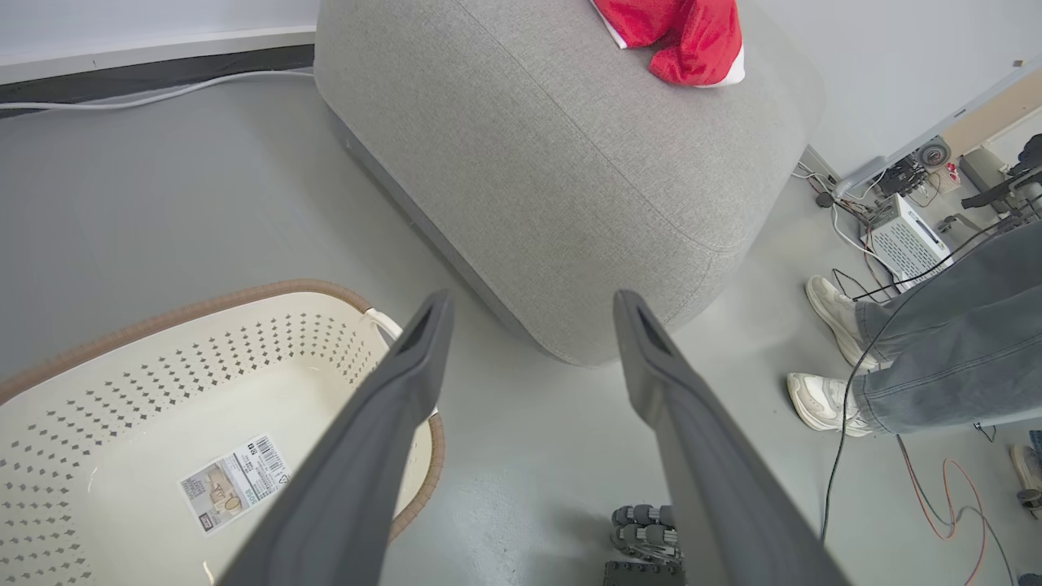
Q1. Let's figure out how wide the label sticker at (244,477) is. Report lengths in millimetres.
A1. about 56 millimetres

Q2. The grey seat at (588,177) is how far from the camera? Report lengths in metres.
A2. about 0.36 metres

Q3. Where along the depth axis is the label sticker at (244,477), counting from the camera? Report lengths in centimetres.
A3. about 38 centimetres

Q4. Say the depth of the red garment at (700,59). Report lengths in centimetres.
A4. about 39 centimetres

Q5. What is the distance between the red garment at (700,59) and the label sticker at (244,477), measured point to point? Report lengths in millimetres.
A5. about 611 millimetres

